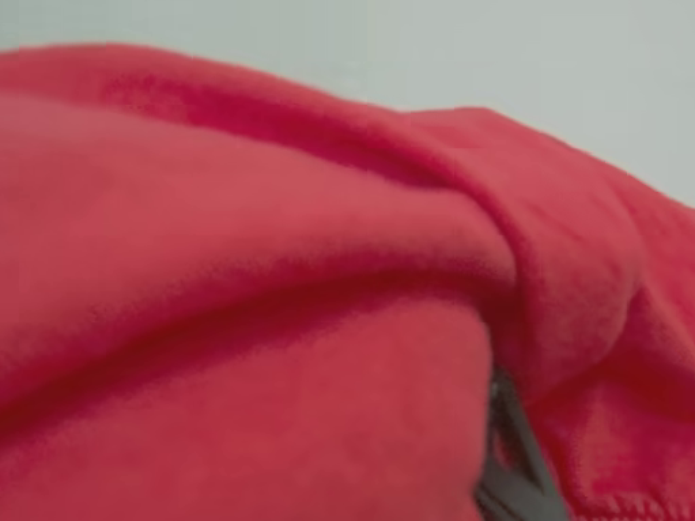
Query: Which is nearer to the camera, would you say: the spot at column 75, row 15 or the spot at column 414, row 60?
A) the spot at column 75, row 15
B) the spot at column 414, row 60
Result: B)
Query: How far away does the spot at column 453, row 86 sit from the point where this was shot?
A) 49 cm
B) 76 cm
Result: A)
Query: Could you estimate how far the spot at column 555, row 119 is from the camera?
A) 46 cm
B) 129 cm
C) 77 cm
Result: A)
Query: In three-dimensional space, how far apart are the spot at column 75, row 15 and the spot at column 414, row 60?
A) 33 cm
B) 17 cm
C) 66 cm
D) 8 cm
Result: A)
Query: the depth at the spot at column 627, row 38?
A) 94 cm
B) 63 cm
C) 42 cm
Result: C)
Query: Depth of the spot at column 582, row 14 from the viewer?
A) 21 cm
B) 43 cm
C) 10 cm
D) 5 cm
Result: B)
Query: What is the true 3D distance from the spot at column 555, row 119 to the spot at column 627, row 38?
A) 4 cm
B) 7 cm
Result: B)
